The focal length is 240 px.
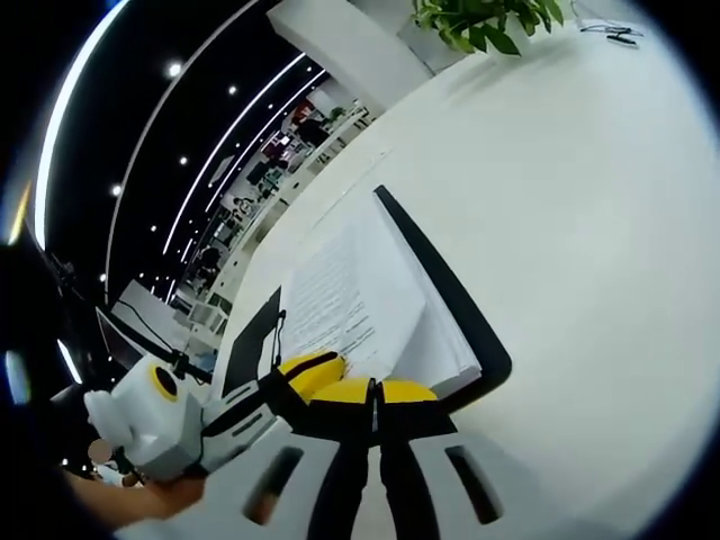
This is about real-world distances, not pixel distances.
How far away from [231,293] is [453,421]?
9.762 feet

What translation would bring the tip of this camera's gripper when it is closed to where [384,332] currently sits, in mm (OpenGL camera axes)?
(6, 23, -34)

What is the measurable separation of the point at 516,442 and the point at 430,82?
1.10 m

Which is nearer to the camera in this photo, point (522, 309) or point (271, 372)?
point (522, 309)

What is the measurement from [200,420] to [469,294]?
0.695 ft

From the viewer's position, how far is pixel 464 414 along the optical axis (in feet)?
0.33

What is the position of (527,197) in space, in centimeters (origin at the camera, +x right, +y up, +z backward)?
(11.8, 5.9, -14.2)

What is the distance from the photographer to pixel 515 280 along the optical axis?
4.75 inches

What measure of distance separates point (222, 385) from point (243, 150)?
633.1 centimetres

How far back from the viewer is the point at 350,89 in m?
2.22

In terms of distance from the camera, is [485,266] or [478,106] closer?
[485,266]

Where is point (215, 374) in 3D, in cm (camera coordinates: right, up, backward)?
(-41.6, -26.5, -50.6)

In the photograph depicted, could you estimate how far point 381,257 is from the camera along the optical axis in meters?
0.22

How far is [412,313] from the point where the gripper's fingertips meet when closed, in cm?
5.1

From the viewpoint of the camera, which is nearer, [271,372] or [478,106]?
[271,372]

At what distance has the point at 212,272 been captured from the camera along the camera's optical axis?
3.98m

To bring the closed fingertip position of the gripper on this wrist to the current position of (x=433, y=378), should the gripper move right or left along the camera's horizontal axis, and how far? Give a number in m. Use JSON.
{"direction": "right", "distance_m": 0.030}

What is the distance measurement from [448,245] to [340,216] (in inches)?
10.37

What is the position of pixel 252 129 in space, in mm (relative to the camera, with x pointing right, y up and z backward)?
(-2991, 3751, -4716)

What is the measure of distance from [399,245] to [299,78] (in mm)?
6908

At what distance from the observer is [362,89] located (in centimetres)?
200.2

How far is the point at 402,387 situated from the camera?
0.10 metres

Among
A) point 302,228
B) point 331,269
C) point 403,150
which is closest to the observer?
point 331,269

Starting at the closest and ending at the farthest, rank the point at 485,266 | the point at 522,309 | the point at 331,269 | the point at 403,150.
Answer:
1. the point at 522,309
2. the point at 485,266
3. the point at 331,269
4. the point at 403,150

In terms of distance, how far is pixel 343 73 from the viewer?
6.216 ft

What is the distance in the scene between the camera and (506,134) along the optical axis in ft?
0.64

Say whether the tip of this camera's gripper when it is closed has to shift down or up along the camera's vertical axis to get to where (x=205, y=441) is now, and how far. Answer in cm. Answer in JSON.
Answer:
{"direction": "down", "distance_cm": 5.0}
